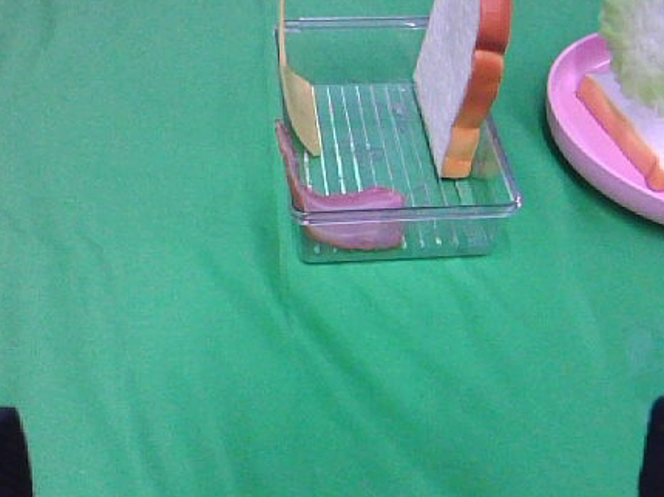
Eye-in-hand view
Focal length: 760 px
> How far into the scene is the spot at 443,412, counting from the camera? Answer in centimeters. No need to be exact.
40
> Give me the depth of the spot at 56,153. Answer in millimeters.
507
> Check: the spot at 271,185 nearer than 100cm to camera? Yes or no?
yes
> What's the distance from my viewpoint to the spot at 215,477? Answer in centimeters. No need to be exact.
37
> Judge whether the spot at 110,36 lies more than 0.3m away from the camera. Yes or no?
yes
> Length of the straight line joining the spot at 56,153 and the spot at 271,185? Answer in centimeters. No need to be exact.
14
